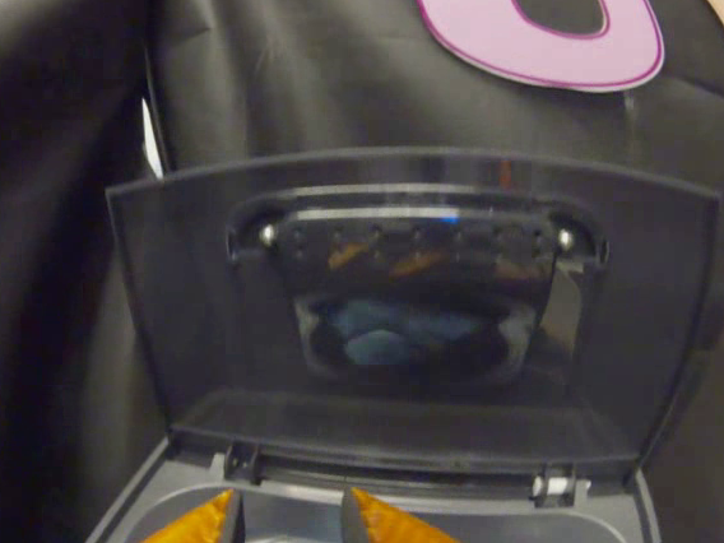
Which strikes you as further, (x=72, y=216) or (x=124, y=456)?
(x=124, y=456)

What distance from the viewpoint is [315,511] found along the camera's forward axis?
202 millimetres

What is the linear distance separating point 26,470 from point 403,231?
0.34 metres

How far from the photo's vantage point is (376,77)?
14.64 inches

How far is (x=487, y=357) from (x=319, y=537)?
160 mm

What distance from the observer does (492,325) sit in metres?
0.21

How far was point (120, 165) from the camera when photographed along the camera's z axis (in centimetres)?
33.6

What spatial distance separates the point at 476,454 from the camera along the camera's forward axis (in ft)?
0.71

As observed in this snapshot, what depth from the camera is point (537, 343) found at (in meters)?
0.21

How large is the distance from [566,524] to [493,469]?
2.53 inches

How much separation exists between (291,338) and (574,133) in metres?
0.35

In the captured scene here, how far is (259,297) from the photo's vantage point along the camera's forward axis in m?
0.23

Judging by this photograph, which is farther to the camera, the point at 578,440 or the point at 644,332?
the point at 578,440

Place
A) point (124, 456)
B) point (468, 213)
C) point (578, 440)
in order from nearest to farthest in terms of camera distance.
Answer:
point (468, 213) < point (578, 440) < point (124, 456)

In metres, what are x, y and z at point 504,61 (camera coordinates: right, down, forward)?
(0.143, -0.234, 0.337)

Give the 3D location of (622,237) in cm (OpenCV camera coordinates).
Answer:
(13.0, -2.4, 17.8)

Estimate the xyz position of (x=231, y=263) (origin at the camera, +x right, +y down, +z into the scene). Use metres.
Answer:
(-0.070, -0.006, 0.220)

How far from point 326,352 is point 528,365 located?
0.12 m

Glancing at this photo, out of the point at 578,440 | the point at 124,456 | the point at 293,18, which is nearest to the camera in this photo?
the point at 578,440

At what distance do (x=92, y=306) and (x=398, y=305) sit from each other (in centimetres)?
27.7

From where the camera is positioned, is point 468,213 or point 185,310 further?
point 185,310

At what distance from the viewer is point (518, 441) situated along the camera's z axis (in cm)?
21.9

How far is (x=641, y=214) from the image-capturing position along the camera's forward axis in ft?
0.56
